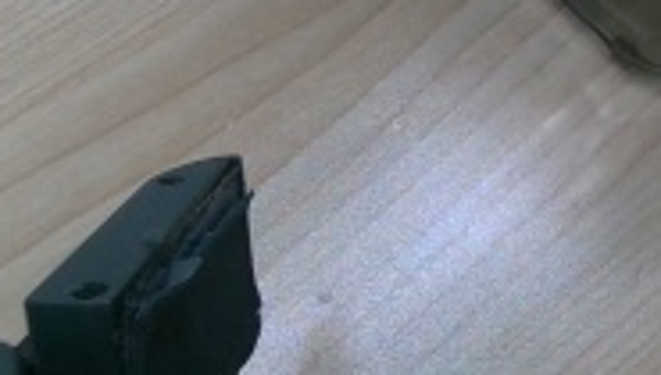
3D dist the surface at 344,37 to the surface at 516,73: 0.034 m
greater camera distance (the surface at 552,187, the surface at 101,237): the surface at 552,187
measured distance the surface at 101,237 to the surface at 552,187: 0.081 m
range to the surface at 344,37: 0.156 m
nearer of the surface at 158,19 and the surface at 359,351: the surface at 359,351
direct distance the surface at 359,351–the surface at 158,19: 0.079 m
